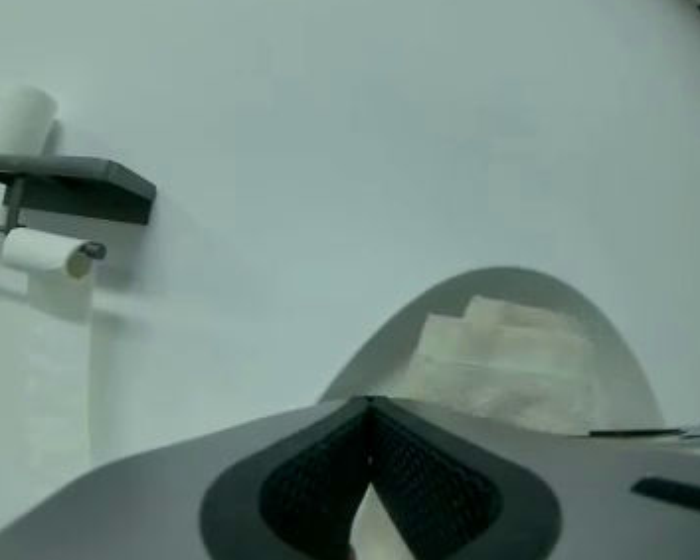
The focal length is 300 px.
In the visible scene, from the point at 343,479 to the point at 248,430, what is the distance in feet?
0.120

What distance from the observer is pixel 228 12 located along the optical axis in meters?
0.321

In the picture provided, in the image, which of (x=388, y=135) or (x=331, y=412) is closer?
(x=331, y=412)

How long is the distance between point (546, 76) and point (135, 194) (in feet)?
1.981

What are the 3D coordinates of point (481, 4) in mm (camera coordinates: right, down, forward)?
(218, -460, 356)

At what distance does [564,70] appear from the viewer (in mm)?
366

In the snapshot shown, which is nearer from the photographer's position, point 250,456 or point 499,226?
point 250,456

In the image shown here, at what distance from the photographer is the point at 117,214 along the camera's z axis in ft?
0.987

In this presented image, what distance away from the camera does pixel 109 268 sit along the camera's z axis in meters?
0.306

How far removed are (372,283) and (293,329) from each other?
9.9cm

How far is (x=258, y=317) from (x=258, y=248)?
0.075 metres

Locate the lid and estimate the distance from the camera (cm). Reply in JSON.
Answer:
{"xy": [617, 345], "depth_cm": 19.1}

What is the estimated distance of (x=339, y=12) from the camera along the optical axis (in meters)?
0.334

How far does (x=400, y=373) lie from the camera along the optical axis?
0.192 m

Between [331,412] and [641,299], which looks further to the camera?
[641,299]

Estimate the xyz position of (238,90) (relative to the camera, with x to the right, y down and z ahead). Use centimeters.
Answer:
(-14.3, -23.6, 32.2)

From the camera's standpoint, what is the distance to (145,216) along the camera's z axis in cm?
31.0

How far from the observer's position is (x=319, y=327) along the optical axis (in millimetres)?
321
